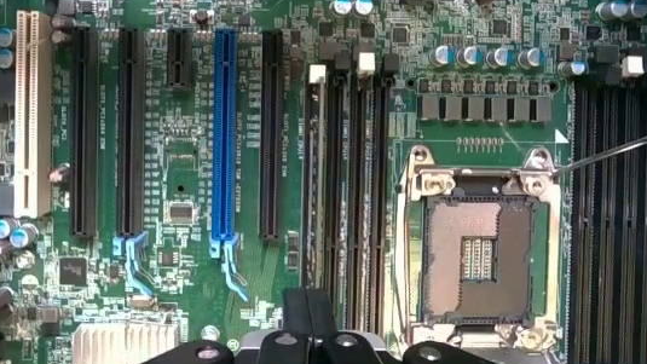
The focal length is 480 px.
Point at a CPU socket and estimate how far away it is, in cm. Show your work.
Pixel: (478, 256)
Opposite edges: (395, 247), (560, 250)
Size in pixels = sqrt((560 - 395)^2 + (250 - 247)^2) = 165 px
True size ≈ 7.7 cm
Depth = focal length * true size / size in pixels = 480 * 7.7 / 165 = 22.4 cm
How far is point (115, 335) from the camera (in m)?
0.207
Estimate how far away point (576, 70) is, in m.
0.209
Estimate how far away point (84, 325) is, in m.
0.210
